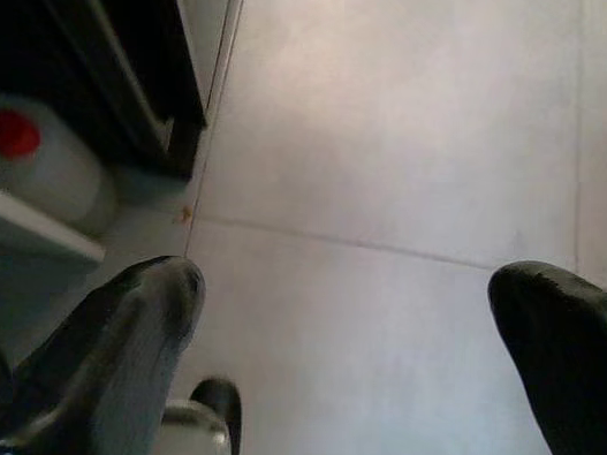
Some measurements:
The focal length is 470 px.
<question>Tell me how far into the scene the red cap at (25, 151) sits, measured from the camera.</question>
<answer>445mm</answer>
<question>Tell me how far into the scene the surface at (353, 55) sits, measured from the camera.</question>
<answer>710mm</answer>
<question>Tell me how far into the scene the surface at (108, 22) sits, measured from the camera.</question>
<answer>380mm</answer>
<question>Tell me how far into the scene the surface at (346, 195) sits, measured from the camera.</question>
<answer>667mm</answer>
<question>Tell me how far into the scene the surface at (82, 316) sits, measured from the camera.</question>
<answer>71mm</answer>
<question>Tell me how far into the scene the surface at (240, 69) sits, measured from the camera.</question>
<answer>690mm</answer>
